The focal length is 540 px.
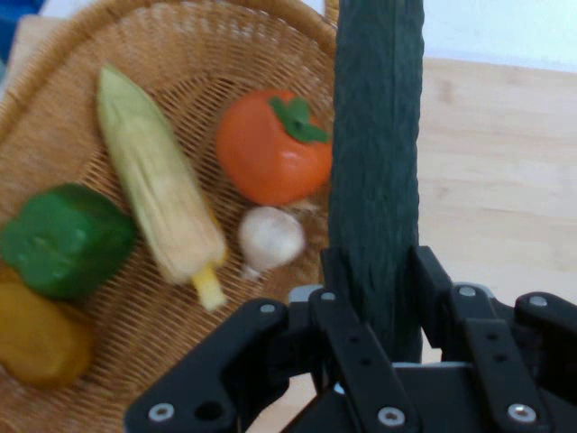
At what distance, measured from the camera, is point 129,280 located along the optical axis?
16.48 inches

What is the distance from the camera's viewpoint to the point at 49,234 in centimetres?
34.5

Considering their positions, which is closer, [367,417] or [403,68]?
[367,417]

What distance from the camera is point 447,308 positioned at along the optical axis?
148 millimetres

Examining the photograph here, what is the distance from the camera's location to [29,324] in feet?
1.153

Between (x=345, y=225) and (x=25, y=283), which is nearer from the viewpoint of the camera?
(x=345, y=225)

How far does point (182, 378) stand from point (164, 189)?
262 millimetres

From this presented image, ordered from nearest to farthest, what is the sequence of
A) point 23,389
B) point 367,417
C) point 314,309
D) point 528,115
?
point 367,417
point 314,309
point 23,389
point 528,115

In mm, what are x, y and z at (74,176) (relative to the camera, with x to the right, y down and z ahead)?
(-168, -31, 430)

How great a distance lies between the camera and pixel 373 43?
0.191 metres

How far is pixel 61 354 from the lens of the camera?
354 mm

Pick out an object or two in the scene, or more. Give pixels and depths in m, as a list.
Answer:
- basket (179, 54): 0.462 m

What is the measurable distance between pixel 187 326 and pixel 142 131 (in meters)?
0.148

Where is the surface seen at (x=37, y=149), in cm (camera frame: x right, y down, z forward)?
(-18.7, -4.9, 40.9)

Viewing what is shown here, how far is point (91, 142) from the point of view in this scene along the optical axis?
1.425 ft

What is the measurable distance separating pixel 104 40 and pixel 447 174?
0.302 m

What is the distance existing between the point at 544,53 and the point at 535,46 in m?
0.011

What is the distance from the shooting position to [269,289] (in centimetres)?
42.0
